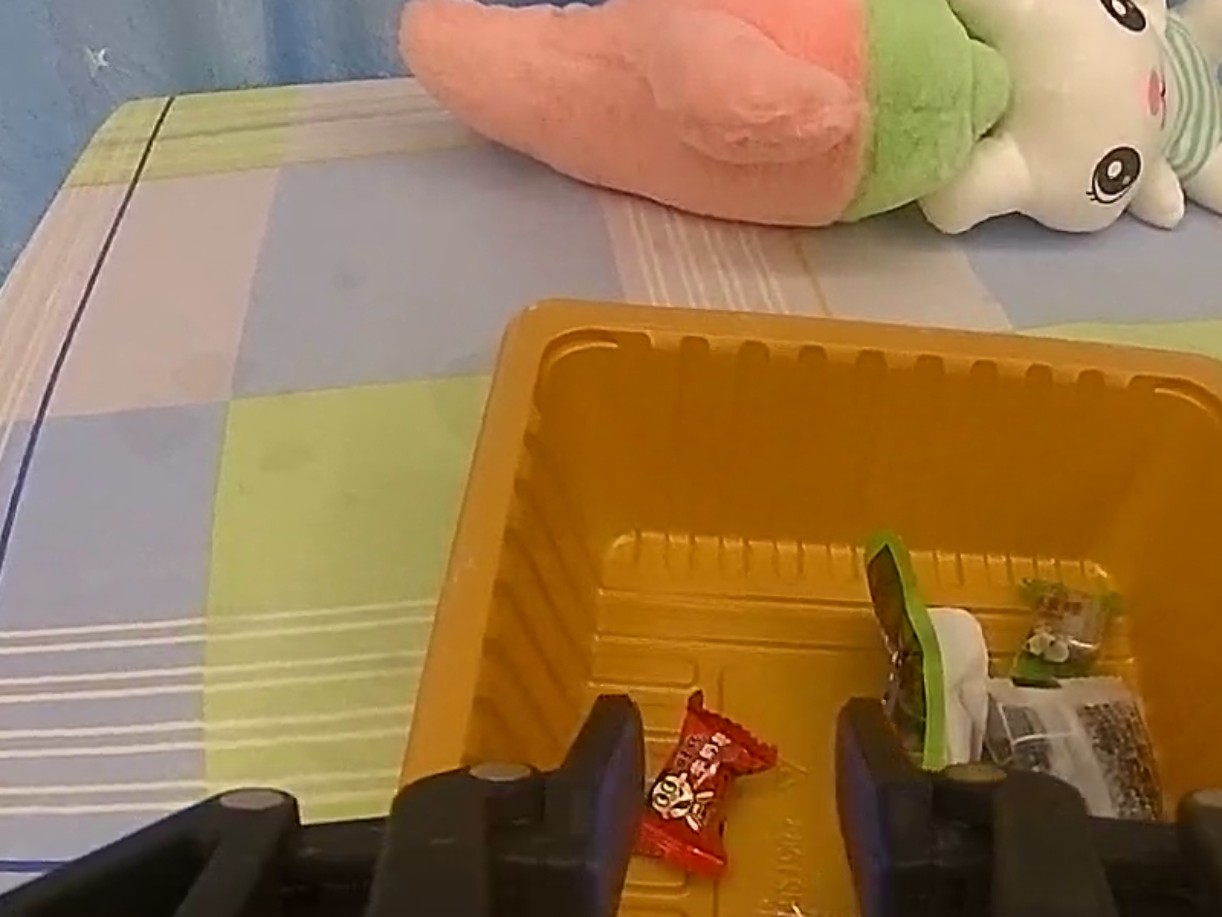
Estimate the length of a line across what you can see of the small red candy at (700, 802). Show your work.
True size: about 3.8 cm
Edge pixels: (674, 865), (735, 722)
Size in the image = sqrt((735 - 674)^2 + (865 - 722)^2) = 155 px
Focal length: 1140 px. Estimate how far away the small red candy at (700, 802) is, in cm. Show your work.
Distance = focal length * true size / size in the image = 1140 * 3.8 / 155 = 27.9 cm
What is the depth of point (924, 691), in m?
0.27
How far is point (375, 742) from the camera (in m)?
0.28
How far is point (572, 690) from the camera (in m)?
0.28
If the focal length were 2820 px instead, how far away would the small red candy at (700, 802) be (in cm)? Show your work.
Distance = focal length * true size / size in the image = 2820 * 3.8 / 155 = 69.1 cm
